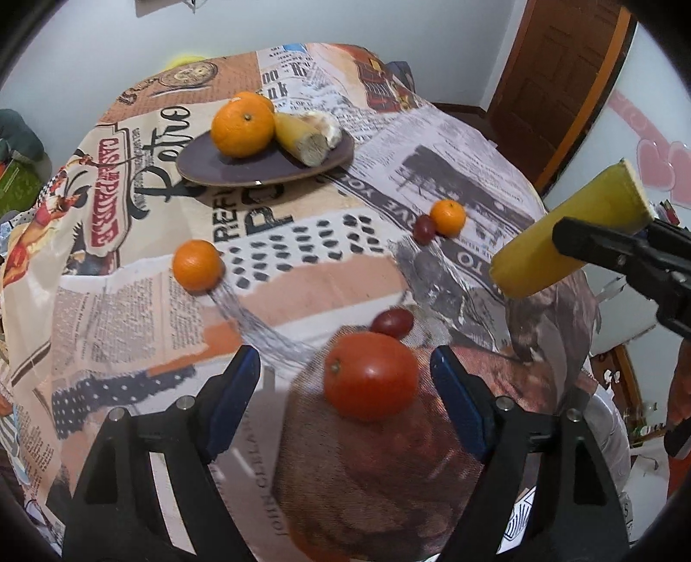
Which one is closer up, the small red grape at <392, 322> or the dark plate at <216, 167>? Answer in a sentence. Looking at the small red grape at <392, 322> and the dark plate at <216, 167>, what sits nearer the lens is the small red grape.
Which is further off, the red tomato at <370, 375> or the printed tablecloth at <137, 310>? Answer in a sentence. Of the red tomato at <370, 375> and the printed tablecloth at <137, 310>, the more distant from the viewpoint is the printed tablecloth.
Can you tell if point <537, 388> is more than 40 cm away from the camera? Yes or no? no
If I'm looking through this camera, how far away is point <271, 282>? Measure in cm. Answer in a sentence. The scene depth at point <271, 282> is 17.9 cm.
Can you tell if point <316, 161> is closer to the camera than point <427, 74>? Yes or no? yes
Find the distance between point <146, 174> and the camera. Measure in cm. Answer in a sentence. The z-distance from the camera to point <146, 174> is 23.1 cm.
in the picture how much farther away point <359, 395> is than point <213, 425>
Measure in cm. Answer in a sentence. Taking point <213, 425> as the reference, point <359, 395> is farther away by 4.9 cm.
